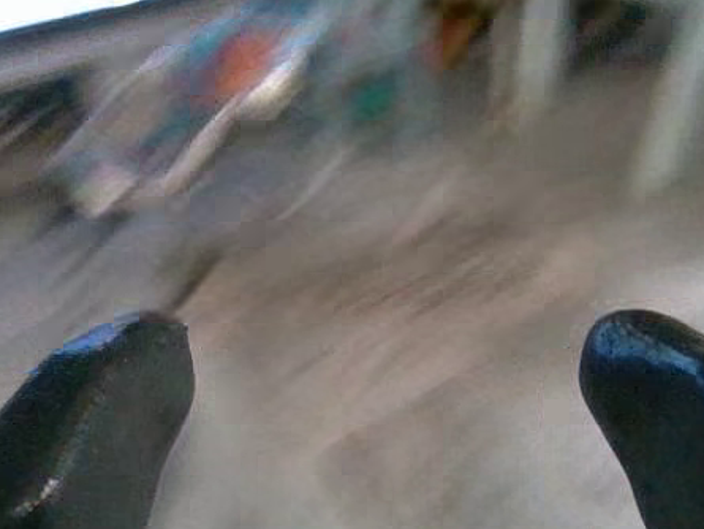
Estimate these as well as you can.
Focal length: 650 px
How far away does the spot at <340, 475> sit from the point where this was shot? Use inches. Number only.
36.2
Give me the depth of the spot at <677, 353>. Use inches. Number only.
3.2
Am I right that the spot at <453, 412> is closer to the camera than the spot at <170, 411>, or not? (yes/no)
No.
